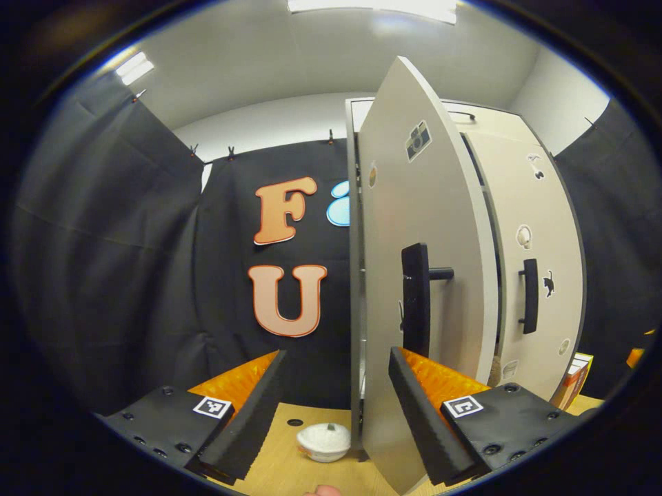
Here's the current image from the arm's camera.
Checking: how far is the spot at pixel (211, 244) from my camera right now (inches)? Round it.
34 in.

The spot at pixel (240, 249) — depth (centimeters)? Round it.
I'd say 89 cm.

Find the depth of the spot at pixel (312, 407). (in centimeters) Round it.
The camera is 73 cm from the spot at pixel (312, 407).

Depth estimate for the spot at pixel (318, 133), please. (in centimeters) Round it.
About 122 cm.

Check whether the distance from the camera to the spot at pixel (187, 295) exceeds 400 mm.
yes

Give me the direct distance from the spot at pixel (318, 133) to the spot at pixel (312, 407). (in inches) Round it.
About 67 in apart.

